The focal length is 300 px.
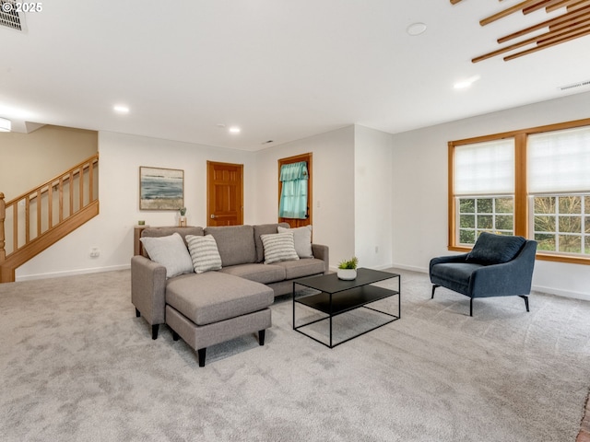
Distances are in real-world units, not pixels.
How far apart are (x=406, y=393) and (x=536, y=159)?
396 centimetres

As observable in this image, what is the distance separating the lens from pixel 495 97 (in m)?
3.84

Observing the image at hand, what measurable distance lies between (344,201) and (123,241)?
4107mm

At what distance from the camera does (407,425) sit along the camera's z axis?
155 centimetres

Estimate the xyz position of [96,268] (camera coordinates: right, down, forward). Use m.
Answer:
(-3.49, 0.83, 5.31)

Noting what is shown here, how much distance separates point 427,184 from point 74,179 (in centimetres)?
630

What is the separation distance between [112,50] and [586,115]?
5.28 metres

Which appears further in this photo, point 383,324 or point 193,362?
point 383,324

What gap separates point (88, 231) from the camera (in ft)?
17.1

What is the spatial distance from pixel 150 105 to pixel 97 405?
3.61 meters

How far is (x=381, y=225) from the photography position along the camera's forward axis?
5535mm

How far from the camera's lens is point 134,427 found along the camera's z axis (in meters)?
1.54

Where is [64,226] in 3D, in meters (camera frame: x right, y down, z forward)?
(-3.82, 0.10, 5.01)

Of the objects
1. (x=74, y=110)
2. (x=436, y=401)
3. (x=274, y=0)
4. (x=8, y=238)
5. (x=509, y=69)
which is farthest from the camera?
(x=8, y=238)

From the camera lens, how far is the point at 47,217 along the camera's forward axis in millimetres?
5441

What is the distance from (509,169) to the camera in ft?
14.3

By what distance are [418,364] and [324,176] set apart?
3.87 meters

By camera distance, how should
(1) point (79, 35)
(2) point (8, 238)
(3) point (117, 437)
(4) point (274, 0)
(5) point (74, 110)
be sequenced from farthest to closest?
(2) point (8, 238) → (5) point (74, 110) → (1) point (79, 35) → (4) point (274, 0) → (3) point (117, 437)

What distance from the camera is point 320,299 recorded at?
2.88 metres

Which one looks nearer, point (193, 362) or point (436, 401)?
point (436, 401)

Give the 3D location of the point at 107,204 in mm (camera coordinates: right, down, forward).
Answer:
(-3359, -289, 5410)

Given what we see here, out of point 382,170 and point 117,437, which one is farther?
point 382,170

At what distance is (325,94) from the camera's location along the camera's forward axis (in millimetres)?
3715
